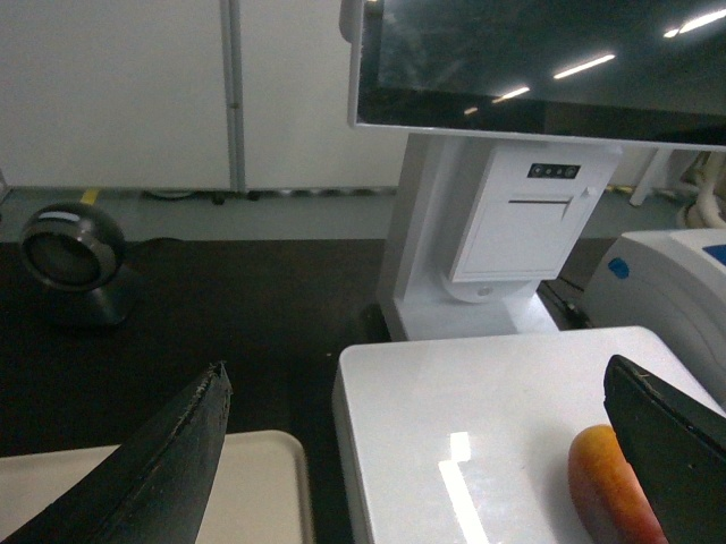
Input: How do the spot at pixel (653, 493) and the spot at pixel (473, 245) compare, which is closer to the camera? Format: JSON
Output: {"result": "spot at pixel (653, 493)"}
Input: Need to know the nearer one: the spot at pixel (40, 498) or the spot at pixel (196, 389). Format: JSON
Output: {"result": "spot at pixel (196, 389)"}
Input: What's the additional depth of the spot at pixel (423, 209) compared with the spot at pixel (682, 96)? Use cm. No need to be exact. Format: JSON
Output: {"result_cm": 11}
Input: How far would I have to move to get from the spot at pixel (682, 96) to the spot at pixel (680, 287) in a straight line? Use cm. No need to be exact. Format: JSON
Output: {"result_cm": 23}
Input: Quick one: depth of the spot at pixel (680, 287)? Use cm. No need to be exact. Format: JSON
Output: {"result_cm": 48}
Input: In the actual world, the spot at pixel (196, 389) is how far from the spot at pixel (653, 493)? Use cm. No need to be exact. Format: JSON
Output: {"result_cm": 9}
